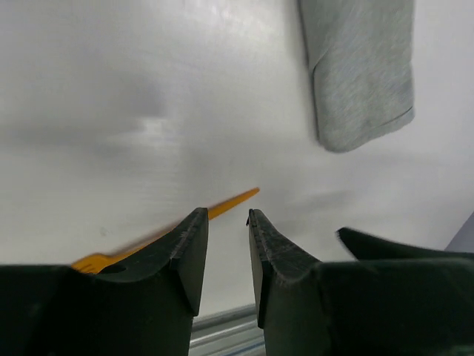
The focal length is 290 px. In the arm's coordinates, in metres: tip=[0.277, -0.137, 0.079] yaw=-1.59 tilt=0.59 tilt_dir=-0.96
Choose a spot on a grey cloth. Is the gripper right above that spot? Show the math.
Grey cloth: pixel (358, 38)
Spot straight below the gripper: (182, 158)
Offset right in the picture: about 0.129 m
Offset up in the picture: about 0.071 m
Picture right, in the arm's axes = (cos(yaw), sin(yaw)) = (cos(-1.59), sin(-1.59)) = (-0.019, -1.000)
Picture up, in the arm's axes = (-sin(yaw), cos(yaw)) = (1.000, -0.019)
Move = offset right * picture right + offset up * picture up = 0.129 * (-0.019, -1.000) + 0.071 * (1.000, -0.019) = (0.069, -0.130) m
New position = tip + move = (0.277, -0.137) + (0.069, -0.130) = (0.346, -0.267) m
Distance to move = sqrt(0.069^2 + (-0.130)^2) = 0.147 m
Lined up (within 0.02 m)? 0.147 >= 0.02, so no
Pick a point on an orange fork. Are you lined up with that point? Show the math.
Orange fork: pixel (92, 263)
Spot straight below the gripper: (182, 158)
Offset right in the picture: about -0.075 m
Offset up in the picture: about -0.066 m
Picture right, in the arm's axes = (cos(yaw), sin(yaw)) = (cos(-1.59), sin(-1.59)) = (-0.019, -1.000)
Picture up, in the arm's axes = (-sin(yaw), cos(yaw)) = (1.000, -0.019)
Move = offset right * picture right + offset up * picture up = -0.075 * (-0.019, -1.000) + (-0.066) * (1.000, -0.019) = (-0.065, 0.076) m
New position = tip + move = (0.277, -0.137) + (-0.065, 0.076) = (0.212, -0.061) m
Distance to move = sqrt((-0.065)^2 + 0.076^2) = 0.100 m
Lined up (within 0.02 m)? 0.100 >= 0.02, so no
